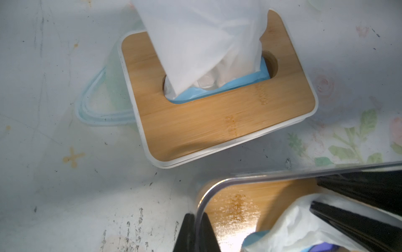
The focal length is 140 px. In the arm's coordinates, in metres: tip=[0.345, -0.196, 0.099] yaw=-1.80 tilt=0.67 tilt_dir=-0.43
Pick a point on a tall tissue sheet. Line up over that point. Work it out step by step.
Tall tissue sheet: pixel (202, 43)
Spot straight below the gripper: (186, 190)
Error right in the image ≈ -0.005 m, ignoring height (the point only appears right of the landing spot because of the viewpoint)
Error up in the image ≈ 0.080 m
Image right, in the arm's axes = (cos(yaw), sin(yaw)) = (cos(-1.80), sin(-1.80)) = (-0.227, -0.974)
Image up, in the arm's axes = (-sin(yaw), cos(yaw)) = (0.974, -0.227)
Move = error right * image right + error up * image up = -0.005 * (-0.227, -0.974) + 0.080 * (0.974, -0.227) = (0.079, -0.013) m
New position = tip + move = (0.345, -0.196) + (0.079, -0.013) = (0.424, -0.209) m
Length of the move = sqrt(0.079^2 + (-0.013)^2) = 0.080 m
Lined up before the move (within 0.02 m)? 0.080 >= 0.02, so no
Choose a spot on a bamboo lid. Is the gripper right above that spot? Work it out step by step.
Bamboo lid: pixel (217, 121)
Spot straight below the gripper: (186, 190)
Error right in the image ≈ 0.021 m
Error up in the image ≈ 0.065 m
Image right, in the arm's axes = (cos(yaw), sin(yaw)) = (cos(-1.80), sin(-1.80)) = (-0.227, -0.974)
Image up, in the arm's axes = (-sin(yaw), cos(yaw)) = (0.974, -0.227)
Move = error right * image right + error up * image up = 0.021 * (-0.227, -0.974) + 0.065 * (0.974, -0.227) = (0.059, -0.035) m
New position = tip + move = (0.345, -0.196) + (0.059, -0.035) = (0.404, -0.231) m
Length of the move = sqrt(0.059^2 + (-0.035)^2) = 0.069 m
Lined up (within 0.02 m)? 0.069 >= 0.02, so no
